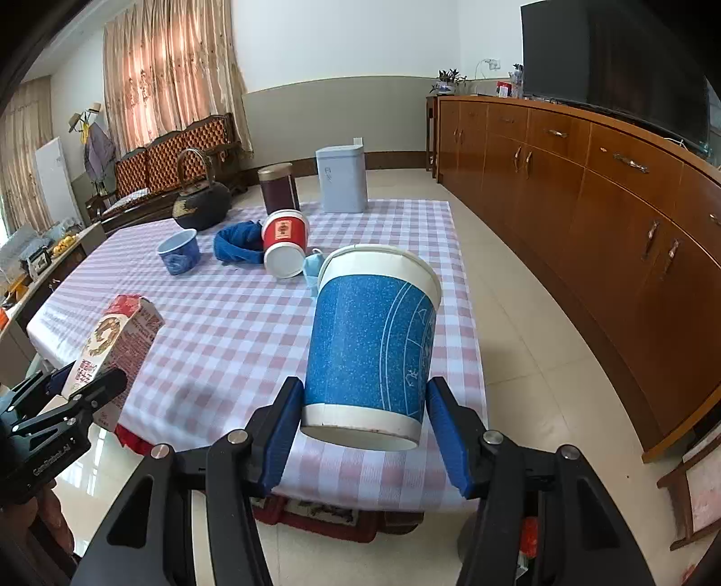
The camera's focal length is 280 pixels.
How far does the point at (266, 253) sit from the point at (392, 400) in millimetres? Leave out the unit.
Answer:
281
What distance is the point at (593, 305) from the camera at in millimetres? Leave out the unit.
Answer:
718
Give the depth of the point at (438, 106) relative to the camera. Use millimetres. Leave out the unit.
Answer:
1677
